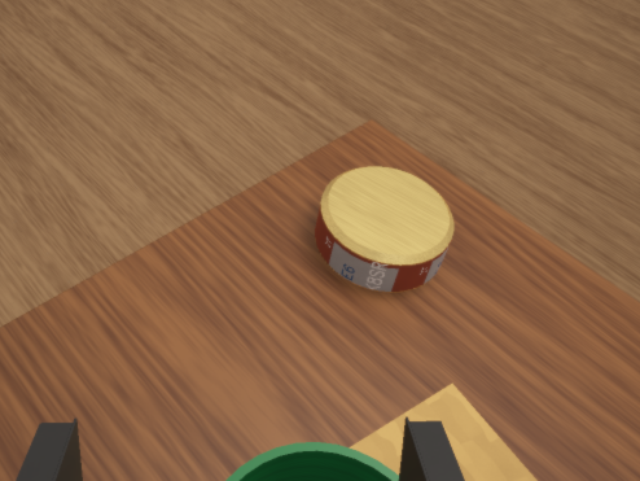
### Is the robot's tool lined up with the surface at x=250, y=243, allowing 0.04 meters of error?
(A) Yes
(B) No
(B)

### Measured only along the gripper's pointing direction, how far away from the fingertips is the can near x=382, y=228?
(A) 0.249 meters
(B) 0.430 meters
(A)

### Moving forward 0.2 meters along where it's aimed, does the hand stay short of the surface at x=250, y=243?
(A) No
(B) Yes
(B)

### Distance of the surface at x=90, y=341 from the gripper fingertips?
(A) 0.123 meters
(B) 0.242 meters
(B)

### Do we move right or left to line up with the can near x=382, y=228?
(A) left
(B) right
(B)

